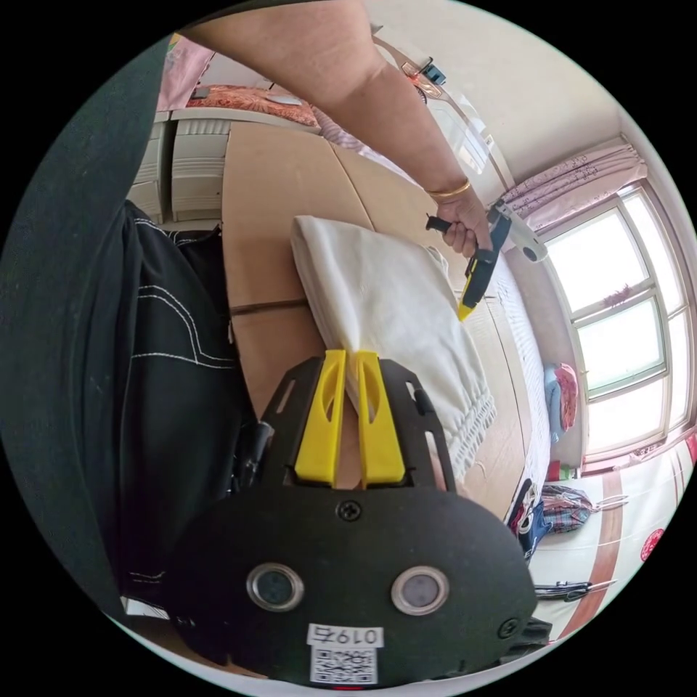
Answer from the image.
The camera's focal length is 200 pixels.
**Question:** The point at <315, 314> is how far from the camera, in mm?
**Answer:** 294 millimetres

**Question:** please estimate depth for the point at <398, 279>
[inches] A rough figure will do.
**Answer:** 13 inches

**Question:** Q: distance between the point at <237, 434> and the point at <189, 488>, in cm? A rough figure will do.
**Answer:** 10 centimetres

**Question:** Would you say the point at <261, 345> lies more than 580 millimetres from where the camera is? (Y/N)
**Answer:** N

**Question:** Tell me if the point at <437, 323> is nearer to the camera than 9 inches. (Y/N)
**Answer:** N

